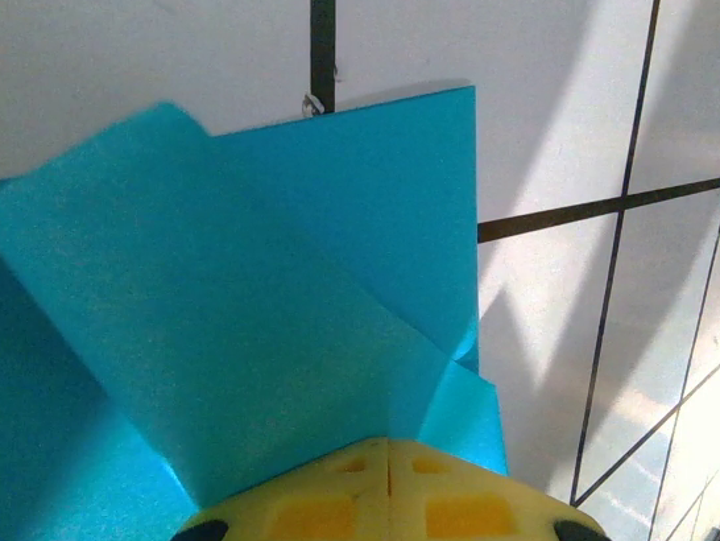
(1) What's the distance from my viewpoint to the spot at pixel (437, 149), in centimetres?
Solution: Roughly 8.2cm from the viewpoint.
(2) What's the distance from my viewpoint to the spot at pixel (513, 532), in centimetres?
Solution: Roughly 6.2cm from the viewpoint.
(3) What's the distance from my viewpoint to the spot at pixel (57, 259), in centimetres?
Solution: Roughly 5.1cm from the viewpoint.
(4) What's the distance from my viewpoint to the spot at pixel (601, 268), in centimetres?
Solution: Roughly 13.8cm from the viewpoint.
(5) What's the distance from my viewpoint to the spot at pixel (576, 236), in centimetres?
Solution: Roughly 12.4cm from the viewpoint.
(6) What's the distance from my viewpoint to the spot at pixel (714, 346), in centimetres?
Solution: Roughly 24.7cm from the viewpoint.
